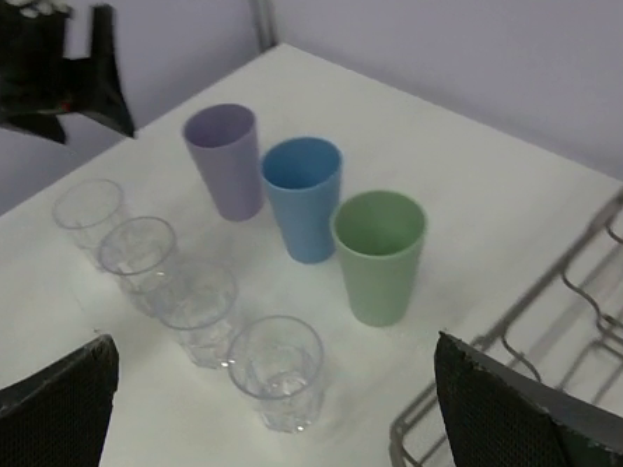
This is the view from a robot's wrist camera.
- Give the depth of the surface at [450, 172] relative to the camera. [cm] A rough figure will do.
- roughly 73 centimeters
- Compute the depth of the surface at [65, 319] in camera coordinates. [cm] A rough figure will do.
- roughly 62 centimeters
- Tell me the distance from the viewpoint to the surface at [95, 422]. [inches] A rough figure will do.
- roughly 5 inches
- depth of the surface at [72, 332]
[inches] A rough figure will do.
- roughly 24 inches
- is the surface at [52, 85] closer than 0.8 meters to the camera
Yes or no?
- yes
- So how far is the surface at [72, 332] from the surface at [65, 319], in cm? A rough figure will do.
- roughly 2 centimeters
